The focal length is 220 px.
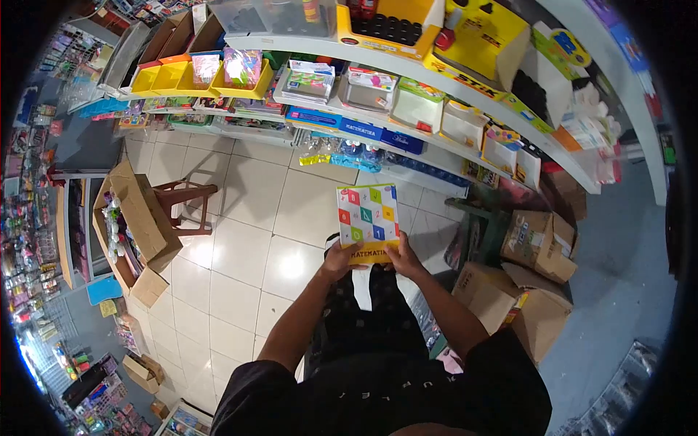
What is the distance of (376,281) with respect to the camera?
42.53 inches

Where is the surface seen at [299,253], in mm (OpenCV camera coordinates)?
(-479, 354, 2483)

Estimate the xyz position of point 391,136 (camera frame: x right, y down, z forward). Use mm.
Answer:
(186, -324, 788)

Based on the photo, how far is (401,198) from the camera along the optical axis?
4.237ft

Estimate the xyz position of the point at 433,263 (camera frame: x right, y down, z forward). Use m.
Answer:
(0.597, 0.270, 1.354)

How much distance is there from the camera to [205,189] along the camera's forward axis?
3.758ft

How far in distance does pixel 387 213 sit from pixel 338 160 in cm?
53.1

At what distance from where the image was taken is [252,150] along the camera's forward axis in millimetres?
1255

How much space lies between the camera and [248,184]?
1.289 metres

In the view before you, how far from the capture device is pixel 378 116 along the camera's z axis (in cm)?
56.0

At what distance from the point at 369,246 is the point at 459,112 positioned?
45.6cm

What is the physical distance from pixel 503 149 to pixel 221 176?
4.853 ft

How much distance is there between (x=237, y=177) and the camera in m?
1.281

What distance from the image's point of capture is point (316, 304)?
19.37 inches

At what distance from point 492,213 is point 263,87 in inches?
38.70

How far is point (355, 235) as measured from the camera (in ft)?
1.950

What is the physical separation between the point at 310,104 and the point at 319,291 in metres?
0.490

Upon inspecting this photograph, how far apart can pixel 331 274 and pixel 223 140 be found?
122.7 centimetres
